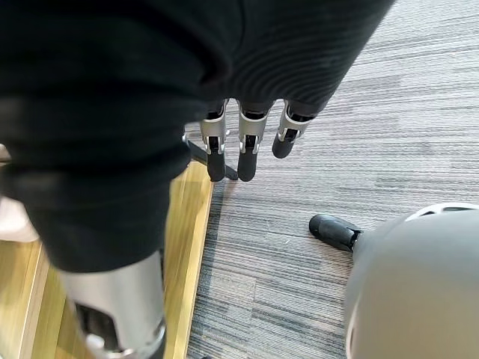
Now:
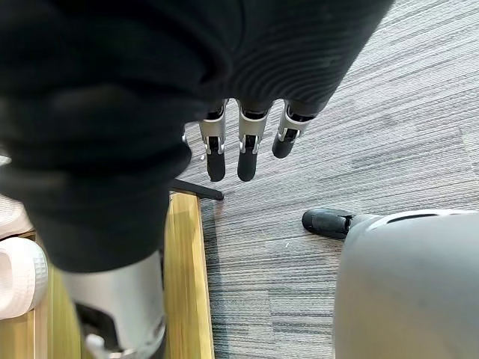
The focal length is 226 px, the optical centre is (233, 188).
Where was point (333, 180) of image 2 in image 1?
[352, 192]
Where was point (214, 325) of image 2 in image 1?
[197, 296]
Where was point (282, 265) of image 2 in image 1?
[277, 259]
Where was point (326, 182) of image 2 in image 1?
[344, 192]
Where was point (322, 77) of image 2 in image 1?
on the gripper
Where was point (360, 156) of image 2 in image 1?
[386, 176]
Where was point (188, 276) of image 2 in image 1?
[185, 244]
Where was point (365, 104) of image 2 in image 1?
[408, 125]
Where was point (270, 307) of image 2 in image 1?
[254, 293]
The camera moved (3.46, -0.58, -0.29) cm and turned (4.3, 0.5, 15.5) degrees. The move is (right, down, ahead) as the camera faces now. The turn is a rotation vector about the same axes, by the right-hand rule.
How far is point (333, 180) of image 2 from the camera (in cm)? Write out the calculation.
Same point in image 1: (352, 192)
Lens distortion: small
With the camera's turn undone = (352, 192) rotated by (-4.3, -0.5, -15.5) degrees = (348, 177)
Shift in x = 348 − 333 = 15 px
Pixels from centre = 348 − 233 = 115 px
Depth = (focal length × move right − pixels from centre × move ahead) ÷ shift = (226 × 3.46 − 115 × (-0.29)) ÷ 15 = (781.96 − (-33.35)) ÷ 15 = 815.31 ÷ 15 = 54.4 cm
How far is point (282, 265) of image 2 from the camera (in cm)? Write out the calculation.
Same point in image 1: (277, 259)
Lens distortion: small
With the camera's turn undone = (277, 259) rotated by (-4.3, -0.5, -15.5) degrees = (296, 263)
Shift in x = 296 − 282 = 14 px
Pixels from centre = 296 − 233 = 63 px
Depth = (focal length × move right − pixels from centre × move ahead) ÷ shift = (226 × 3.46 − 63 × (-0.29)) ÷ 14 = (781.96 − (-18.27)) ÷ 14 = 800.23 ÷ 14 = 57.2 cm
